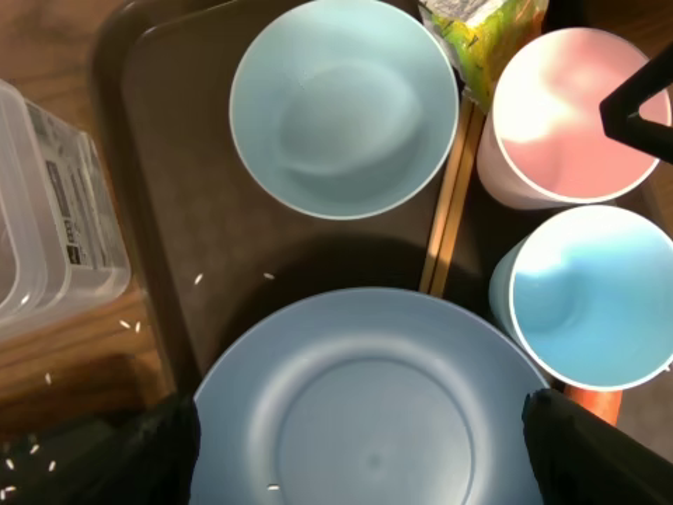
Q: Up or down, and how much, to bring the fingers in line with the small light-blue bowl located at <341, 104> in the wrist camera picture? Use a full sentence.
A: For the arm to point straight at the small light-blue bowl located at <341, 104>, its up/down shift in the gripper's own frame is 31mm up.
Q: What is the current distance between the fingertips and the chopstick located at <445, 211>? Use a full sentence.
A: The Euclidean distance from the gripper fingertips to the chopstick located at <445, 211> is 195mm.
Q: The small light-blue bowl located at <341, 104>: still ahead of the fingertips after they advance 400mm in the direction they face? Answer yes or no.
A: no
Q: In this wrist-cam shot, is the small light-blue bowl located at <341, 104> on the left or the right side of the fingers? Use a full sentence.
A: The small light-blue bowl located at <341, 104> is positioned to the gripper's left.
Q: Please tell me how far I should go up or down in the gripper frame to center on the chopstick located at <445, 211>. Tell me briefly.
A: The gripper should go 26mm down.
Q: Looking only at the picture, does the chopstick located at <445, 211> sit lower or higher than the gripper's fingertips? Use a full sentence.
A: The chopstick located at <445, 211> is higher in the picture.
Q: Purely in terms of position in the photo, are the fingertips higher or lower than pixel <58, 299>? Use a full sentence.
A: The fingertips are lower in the photo.
